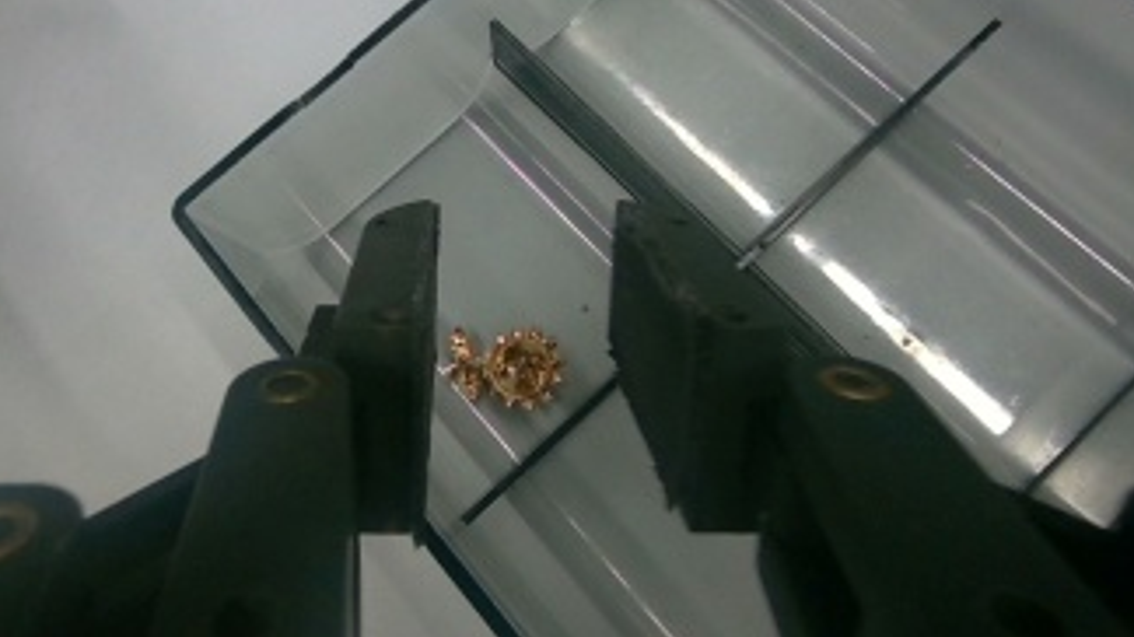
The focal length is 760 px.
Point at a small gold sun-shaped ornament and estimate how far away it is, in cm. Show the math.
Location: (512, 369)
Endpoints: (502, 334), (502, 400)
Size in pixels = 400 − 334 = 66 px
Real size ≈ 1.2 cm
Depth = focal length × real size / size in pixels = 760 × 1.2 / 66 = 13.8 cm
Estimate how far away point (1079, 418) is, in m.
0.127
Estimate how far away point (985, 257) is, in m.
0.135
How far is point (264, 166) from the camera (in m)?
0.118
